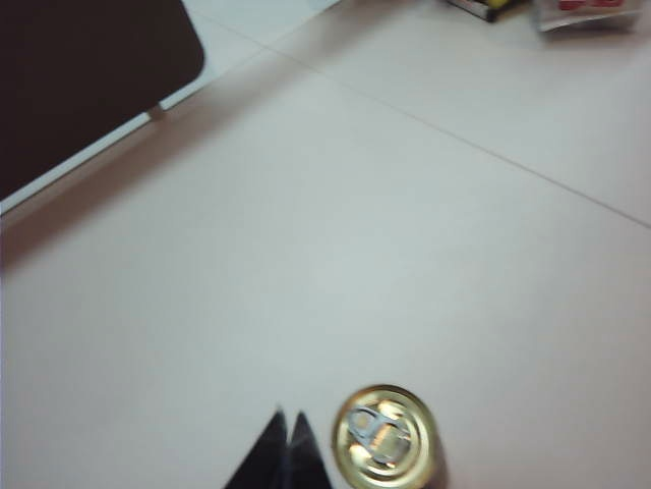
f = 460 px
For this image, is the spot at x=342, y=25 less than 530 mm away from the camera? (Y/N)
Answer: N
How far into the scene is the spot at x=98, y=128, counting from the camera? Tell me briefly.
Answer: The depth at the spot at x=98, y=128 is 603 mm.
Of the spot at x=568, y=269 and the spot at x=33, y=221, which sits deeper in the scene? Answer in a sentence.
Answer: Out of the spot at x=568, y=269 and the spot at x=33, y=221, the one further from the camera is the spot at x=33, y=221.
